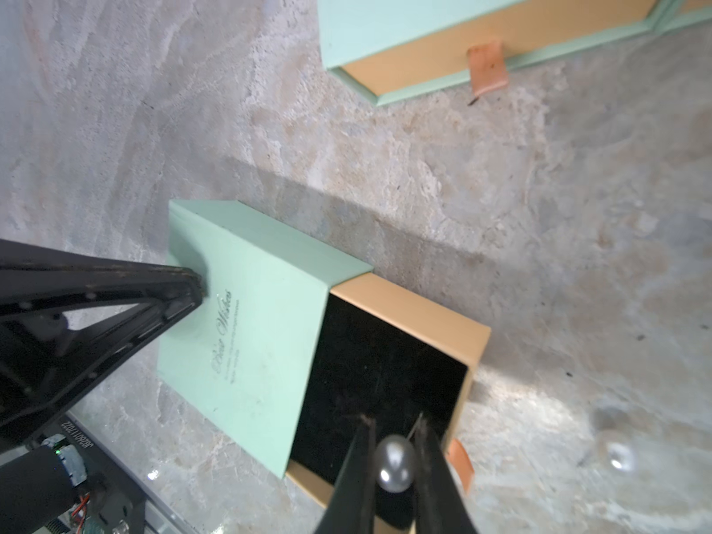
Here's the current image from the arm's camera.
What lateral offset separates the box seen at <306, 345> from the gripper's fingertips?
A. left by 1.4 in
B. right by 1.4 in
A
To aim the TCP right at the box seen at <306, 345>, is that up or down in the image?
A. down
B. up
B
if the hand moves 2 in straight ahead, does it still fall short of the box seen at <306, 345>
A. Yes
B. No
B
